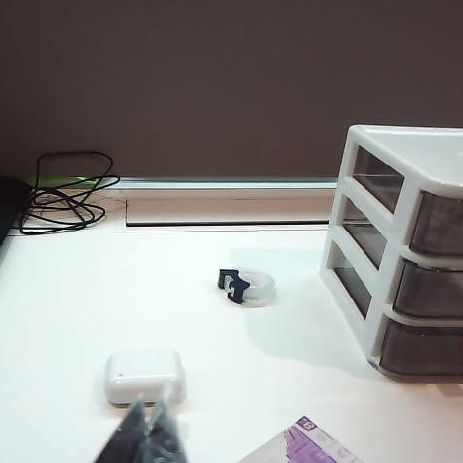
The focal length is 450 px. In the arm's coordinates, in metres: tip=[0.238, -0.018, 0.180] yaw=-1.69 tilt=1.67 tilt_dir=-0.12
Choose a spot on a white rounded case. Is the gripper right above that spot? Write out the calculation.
White rounded case: pixel (144, 375)
Going straight down, the gripper lands: below the picture
Gap right in the picture ≈ -0.021 m
Gap up in the picture ≈ 0.169 m
Picture right, in the arm's axes = (cos(yaw), sin(yaw)) = (cos(-1.69), sin(-1.69)) = (-0.119, -0.993)
Picture up, in the arm's axes = (-sin(yaw), cos(yaw)) = (0.993, -0.119)
Move = gap right * picture right + gap up * picture up = -0.021 * (-0.119, -0.993) + 0.169 * (0.993, -0.119) = (0.170, 0.001) m
Target = tip + move = (0.238, -0.018) + (0.170, 0.001) = (0.408, -0.017) m
Length of the move = sqrt(0.170^2 + 0.001^2) = 0.170 m
Lined up (within 0.02 m)? 0.170 >= 0.02, so no
